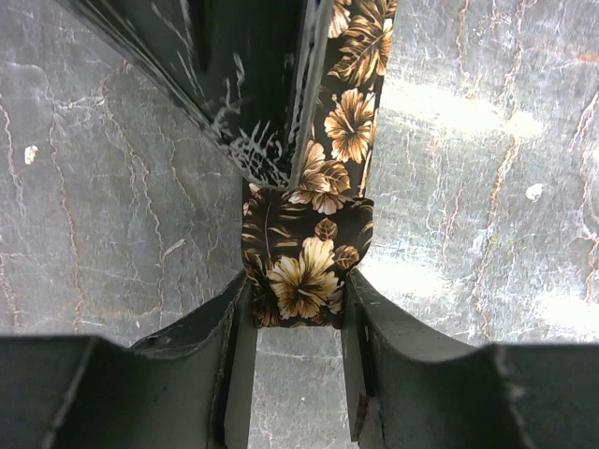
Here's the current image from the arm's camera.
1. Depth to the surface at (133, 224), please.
0.151 metres, roughly.
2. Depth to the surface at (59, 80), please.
0.138 metres, roughly.
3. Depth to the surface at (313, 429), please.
0.176 metres, roughly.
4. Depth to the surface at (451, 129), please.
0.144 metres, roughly.
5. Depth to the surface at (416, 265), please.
0.157 metres, roughly.
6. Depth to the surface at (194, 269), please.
0.156 metres, roughly.
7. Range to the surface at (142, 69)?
Estimated at 0.073 metres.
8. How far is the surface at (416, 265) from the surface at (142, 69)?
Approximately 0.126 metres.
